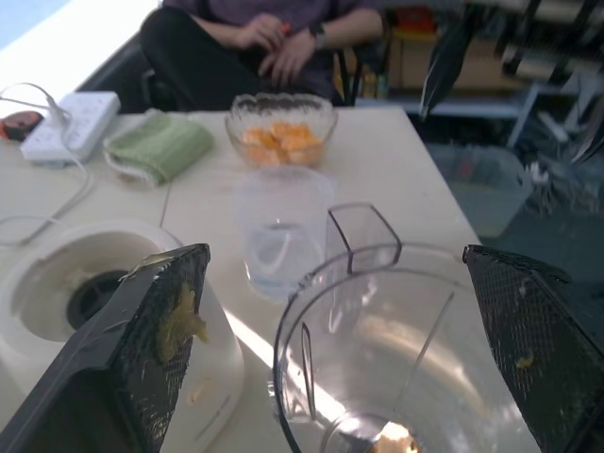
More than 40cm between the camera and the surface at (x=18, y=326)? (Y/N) N.
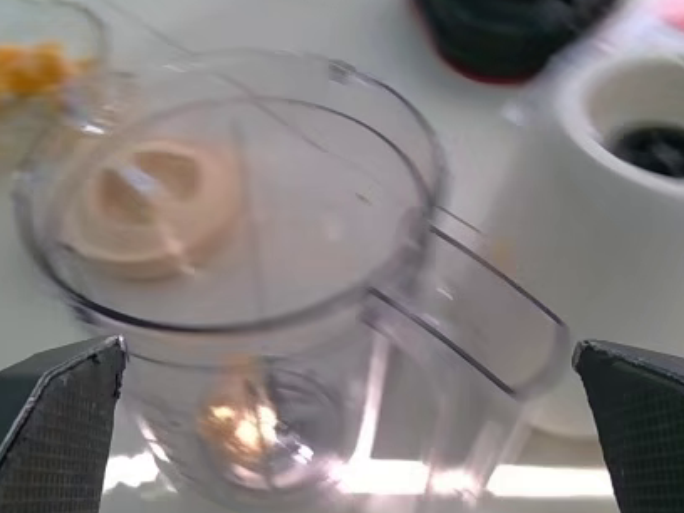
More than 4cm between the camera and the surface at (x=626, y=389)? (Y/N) Y.
